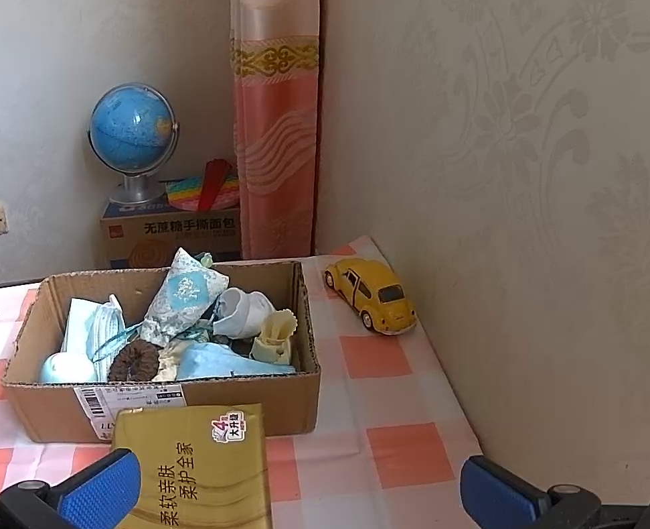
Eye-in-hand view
Of the two, the gold tissue pack at 203,497 and the brown scrunchie at 134,361, which is closest to the camera?
1. the gold tissue pack 2. the brown scrunchie
=> 1
Of the two, pixel 483,227 and the yellow toy car at 373,294, which is closest to the camera?
1. the yellow toy car at 373,294 2. pixel 483,227
=> 2
Of the two, the cardboard box at 306,390 and the padded headboard at 620,216, which is closest to the camera?
1. the padded headboard 2. the cardboard box
=> 1
Of the two, pixel 25,125 and the patterned sachet at 181,300, which is closest to the camera?
1. the patterned sachet at 181,300 2. pixel 25,125
=> 1
Of the two, pixel 385,78 and pixel 203,37, which is closest to the camera?
1. pixel 385,78 2. pixel 203,37
=> 1
Of the two, pixel 232,354 and pixel 565,465, which is closest to the camera?
1. pixel 565,465 2. pixel 232,354
=> 1
